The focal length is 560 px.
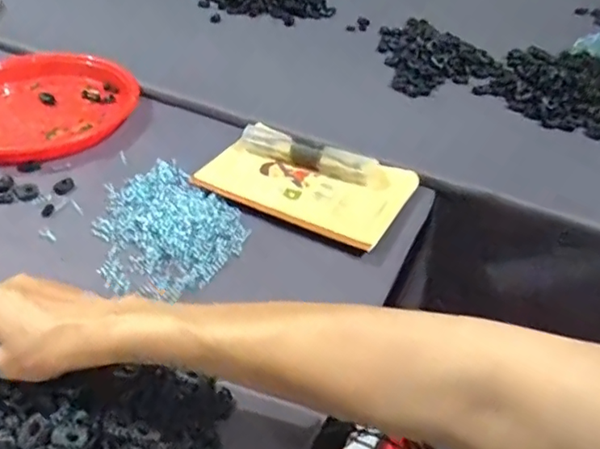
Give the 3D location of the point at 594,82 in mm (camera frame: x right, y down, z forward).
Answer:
(414, -201, 816)

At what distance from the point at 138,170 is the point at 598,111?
594 mm

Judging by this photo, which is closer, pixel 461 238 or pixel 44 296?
pixel 44 296

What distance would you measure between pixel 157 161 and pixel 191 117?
10.3cm

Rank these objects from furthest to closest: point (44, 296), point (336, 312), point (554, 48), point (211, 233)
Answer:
1. point (554, 48)
2. point (211, 233)
3. point (44, 296)
4. point (336, 312)

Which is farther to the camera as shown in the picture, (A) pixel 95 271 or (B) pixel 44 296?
(A) pixel 95 271

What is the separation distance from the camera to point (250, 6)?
104.3 centimetres

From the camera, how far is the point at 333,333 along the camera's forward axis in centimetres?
30.9

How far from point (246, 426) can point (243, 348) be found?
11.4cm

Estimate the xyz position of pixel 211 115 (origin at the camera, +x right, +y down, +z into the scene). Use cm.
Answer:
(-11.8, -14.6, 73.6)

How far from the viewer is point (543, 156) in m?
0.823

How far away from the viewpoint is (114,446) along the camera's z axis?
37.3 cm

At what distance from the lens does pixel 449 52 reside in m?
0.861

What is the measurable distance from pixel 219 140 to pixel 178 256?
210mm

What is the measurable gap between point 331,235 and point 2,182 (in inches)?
14.42

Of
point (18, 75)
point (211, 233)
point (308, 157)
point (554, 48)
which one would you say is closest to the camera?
point (211, 233)

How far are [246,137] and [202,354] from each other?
1.242ft

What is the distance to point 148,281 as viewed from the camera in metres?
0.502

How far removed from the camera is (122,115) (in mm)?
723

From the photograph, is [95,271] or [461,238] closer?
[95,271]

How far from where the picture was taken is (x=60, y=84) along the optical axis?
2.582 ft

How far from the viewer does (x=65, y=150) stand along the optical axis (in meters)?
0.653

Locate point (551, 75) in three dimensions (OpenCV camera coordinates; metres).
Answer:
(0.354, -0.211, 0.811)
